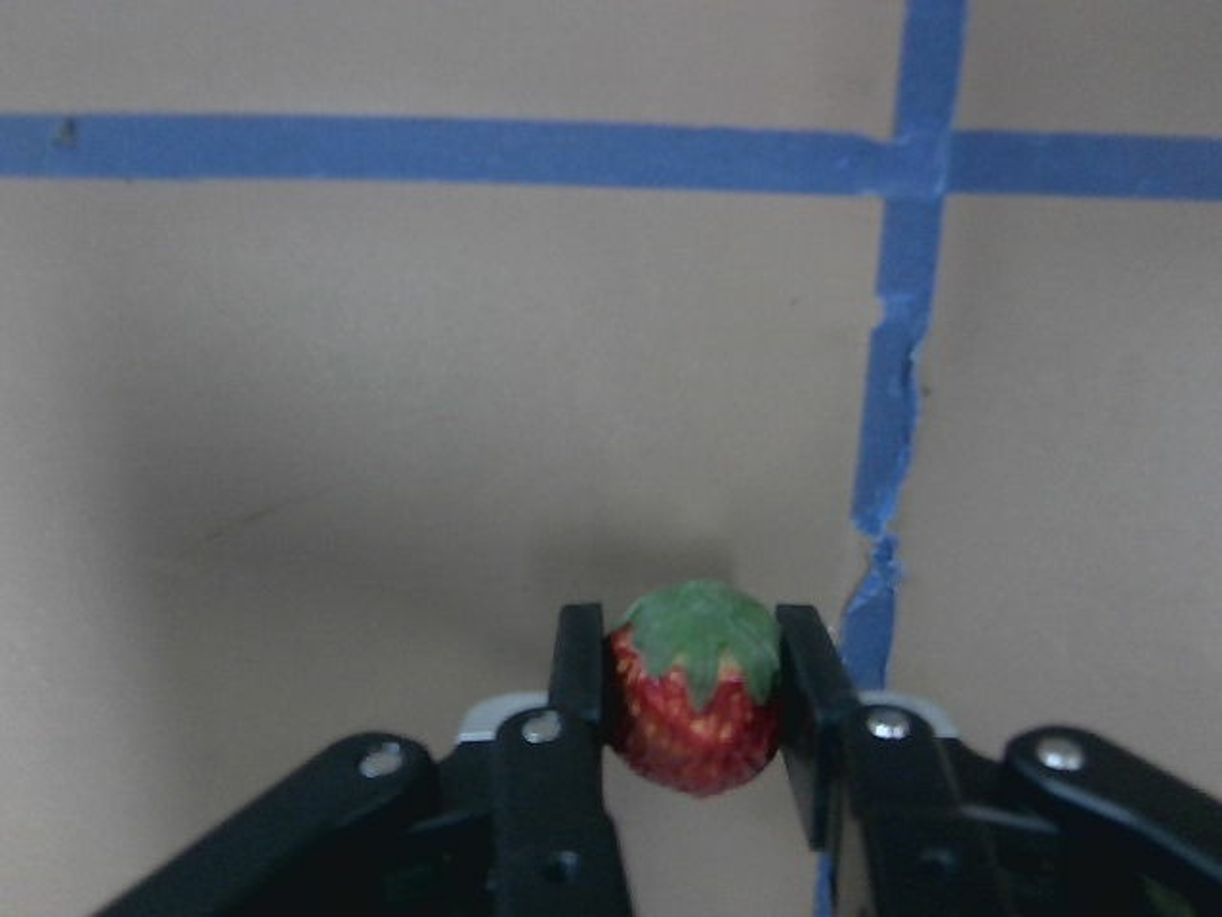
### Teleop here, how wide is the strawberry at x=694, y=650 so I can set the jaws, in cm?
2.4 cm wide.

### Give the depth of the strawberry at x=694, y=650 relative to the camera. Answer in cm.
The depth is 13.5 cm.

